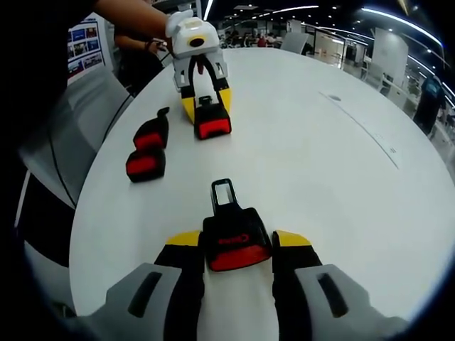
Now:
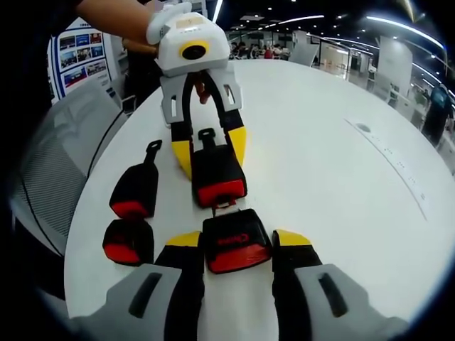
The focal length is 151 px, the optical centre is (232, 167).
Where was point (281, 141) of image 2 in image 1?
[259, 102]
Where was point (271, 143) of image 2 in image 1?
[252, 103]
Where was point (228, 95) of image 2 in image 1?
[219, 69]
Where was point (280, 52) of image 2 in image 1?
[273, 41]
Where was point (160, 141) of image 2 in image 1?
[167, 108]
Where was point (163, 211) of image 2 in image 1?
[173, 143]
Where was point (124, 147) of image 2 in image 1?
[135, 116]
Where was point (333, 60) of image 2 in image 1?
[327, 49]
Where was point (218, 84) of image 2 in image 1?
[212, 62]
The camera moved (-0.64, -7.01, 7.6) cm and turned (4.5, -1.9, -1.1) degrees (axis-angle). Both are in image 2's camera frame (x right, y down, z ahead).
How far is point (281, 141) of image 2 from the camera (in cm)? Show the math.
Match in image 1: (259, 102)
Lens distortion: too large to triangulate
Depth ≈ 21.8 cm
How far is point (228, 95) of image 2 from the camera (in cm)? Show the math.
Match in image 1: (219, 69)
Lens distortion: too large to triangulate
Depth ≈ 16.7 cm
